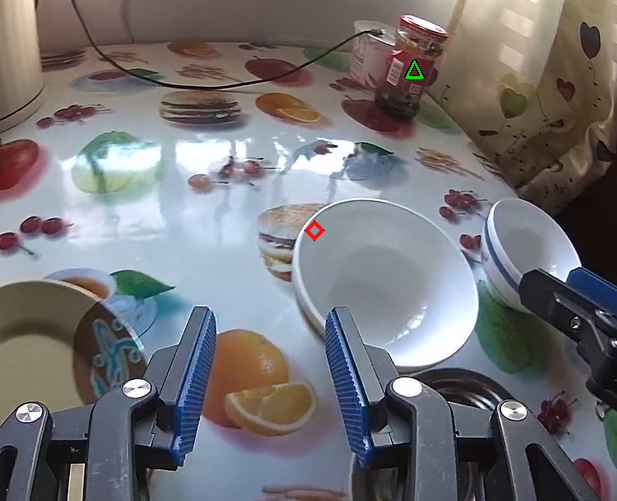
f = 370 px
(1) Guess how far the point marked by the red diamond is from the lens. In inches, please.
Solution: It's about 8.1 inches away.
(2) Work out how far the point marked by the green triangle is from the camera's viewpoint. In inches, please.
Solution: Around 16.0 inches.
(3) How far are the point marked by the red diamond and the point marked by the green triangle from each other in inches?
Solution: I get 12.7 inches.
